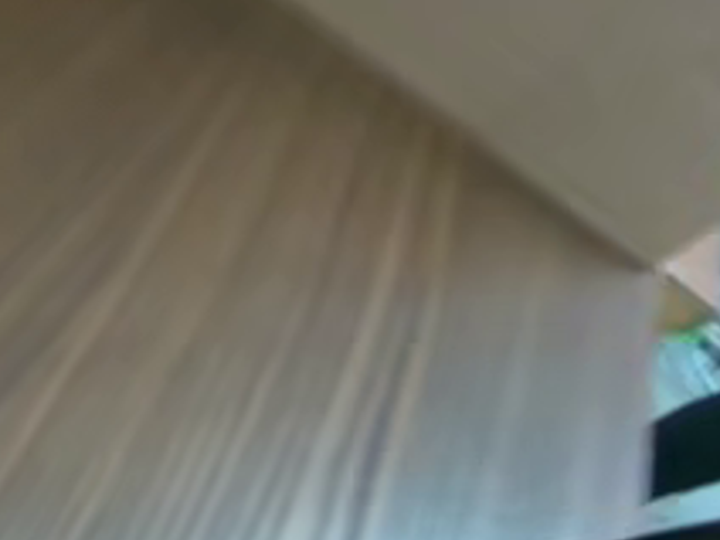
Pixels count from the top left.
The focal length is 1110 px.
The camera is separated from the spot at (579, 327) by 64 centimeters.
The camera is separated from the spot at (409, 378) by 53 centimeters.
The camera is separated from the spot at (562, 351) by 62 centimeters.
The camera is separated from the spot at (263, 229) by 53 centimeters.
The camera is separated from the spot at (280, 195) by 55 centimeters.
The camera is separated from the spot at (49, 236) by 44 centimeters.
